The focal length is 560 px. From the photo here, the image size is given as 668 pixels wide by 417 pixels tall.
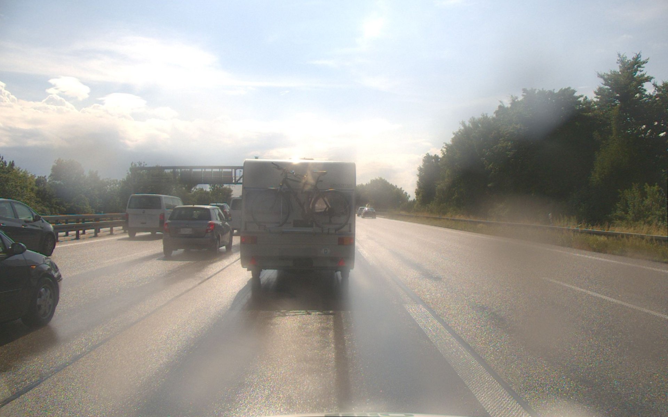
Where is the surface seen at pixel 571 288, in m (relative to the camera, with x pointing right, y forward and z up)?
(4.52, 10.93, -1.55)

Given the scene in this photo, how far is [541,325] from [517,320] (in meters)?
0.41

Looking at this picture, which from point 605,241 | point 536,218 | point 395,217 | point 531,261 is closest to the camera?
point 531,261

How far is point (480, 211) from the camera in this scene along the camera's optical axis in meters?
47.9

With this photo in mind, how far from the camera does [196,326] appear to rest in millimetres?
7109

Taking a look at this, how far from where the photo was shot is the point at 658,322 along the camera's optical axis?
7.65 m

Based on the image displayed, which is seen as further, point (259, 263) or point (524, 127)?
point (524, 127)

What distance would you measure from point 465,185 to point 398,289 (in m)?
48.1

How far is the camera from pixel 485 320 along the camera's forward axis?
7588 millimetres

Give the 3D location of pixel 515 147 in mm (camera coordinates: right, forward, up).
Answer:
(12499, 39940, 3906)

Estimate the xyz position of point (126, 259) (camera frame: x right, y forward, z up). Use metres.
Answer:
(-5.95, 15.68, -1.45)

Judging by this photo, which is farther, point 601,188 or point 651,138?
point 651,138

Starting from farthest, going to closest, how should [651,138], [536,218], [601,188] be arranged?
[536,218] → [651,138] → [601,188]

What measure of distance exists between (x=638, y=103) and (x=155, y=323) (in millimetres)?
30969

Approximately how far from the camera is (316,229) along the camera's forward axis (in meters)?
9.87

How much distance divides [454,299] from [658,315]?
2.93 metres

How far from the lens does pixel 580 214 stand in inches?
1133

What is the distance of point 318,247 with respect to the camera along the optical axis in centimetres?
1024

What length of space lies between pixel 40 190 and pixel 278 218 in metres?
78.7

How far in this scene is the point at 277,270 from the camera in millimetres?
10787

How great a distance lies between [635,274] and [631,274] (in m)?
0.16

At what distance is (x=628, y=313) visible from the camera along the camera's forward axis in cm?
828
